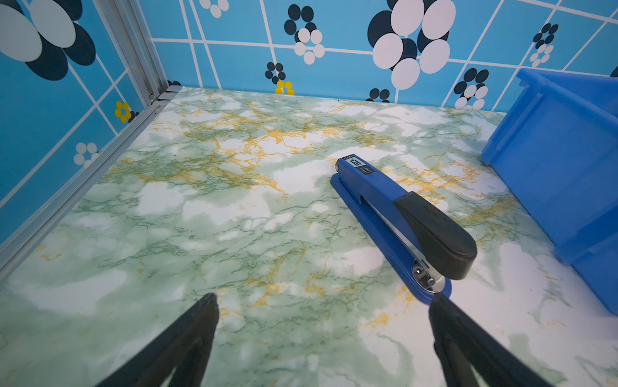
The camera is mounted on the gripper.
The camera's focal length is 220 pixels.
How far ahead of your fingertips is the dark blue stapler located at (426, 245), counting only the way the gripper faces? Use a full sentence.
Measured along the approach axis, the fingertips are short of the dark blue stapler located at (426, 245) by 62 millimetres.
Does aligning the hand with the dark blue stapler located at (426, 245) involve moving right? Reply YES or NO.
YES
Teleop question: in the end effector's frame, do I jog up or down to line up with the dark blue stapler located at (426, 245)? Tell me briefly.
It's down in the gripper's frame.
